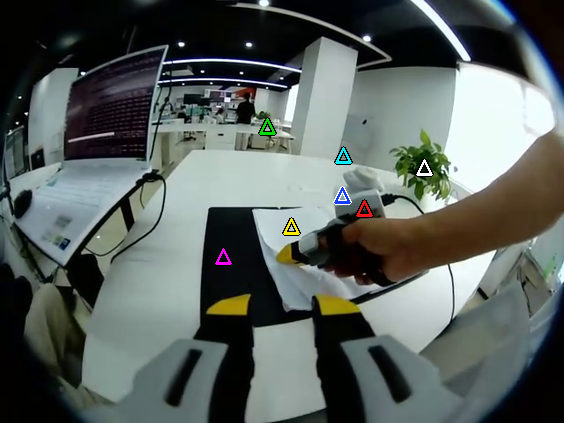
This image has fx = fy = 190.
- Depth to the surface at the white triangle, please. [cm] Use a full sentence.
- Relative to the camera, the surface at the white triangle sits at a depth of 72.4 centimeters.
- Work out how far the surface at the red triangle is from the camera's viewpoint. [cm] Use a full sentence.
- The distance from the camera to the surface at the red triangle is 22.2 centimeters.
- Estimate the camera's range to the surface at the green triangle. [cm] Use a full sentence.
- The z-distance from the camera to the surface at the green triangle is 481.3 centimeters.
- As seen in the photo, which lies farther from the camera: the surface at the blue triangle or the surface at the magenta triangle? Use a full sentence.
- Depth comparison of the surface at the blue triangle and the surface at the magenta triangle: the farther is the surface at the magenta triangle.
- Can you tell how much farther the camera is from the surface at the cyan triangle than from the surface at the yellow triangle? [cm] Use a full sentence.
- Relative to the camera, the surface at the cyan triangle is deeper than the surface at the yellow triangle by 329.2 centimeters.
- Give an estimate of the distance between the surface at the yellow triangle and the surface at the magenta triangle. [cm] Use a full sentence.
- Between the surface at the yellow triangle and the surface at the magenta triangle, the distance is 17.5 centimeters.
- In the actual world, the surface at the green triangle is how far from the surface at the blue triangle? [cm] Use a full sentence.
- The 3D distance between the surface at the green triangle and the surface at the blue triangle comes to 517.0 centimeters.
